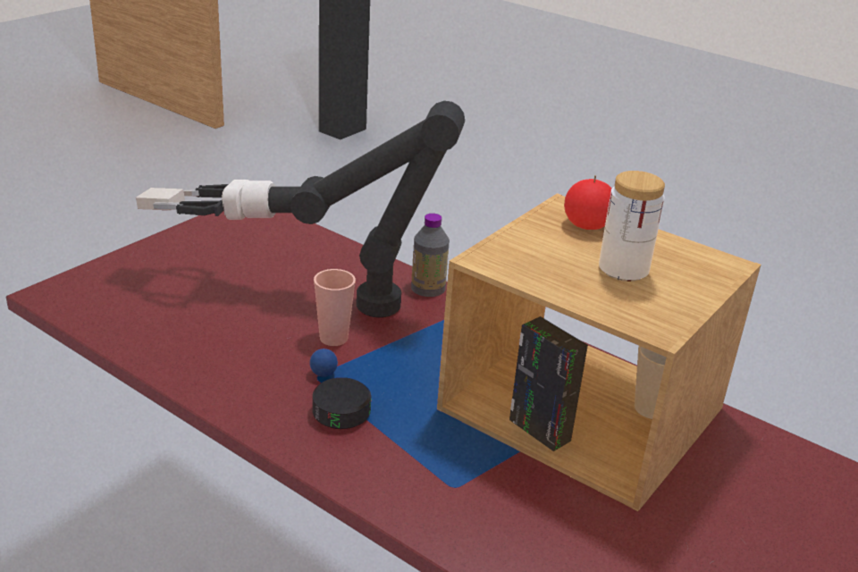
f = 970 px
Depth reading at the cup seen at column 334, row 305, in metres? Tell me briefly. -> About 1.52 m from the camera.
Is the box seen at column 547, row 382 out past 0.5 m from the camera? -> yes
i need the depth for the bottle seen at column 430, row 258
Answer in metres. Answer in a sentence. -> I'd estimate 1.68 m.
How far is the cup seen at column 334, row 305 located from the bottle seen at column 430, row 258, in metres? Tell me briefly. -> approx 0.23 m
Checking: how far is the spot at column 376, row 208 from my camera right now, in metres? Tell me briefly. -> Roughly 3.74 m.
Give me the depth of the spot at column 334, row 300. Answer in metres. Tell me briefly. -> Roughly 1.51 m from the viewpoint.
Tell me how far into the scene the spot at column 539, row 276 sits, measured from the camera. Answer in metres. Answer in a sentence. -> It's about 1.29 m away.
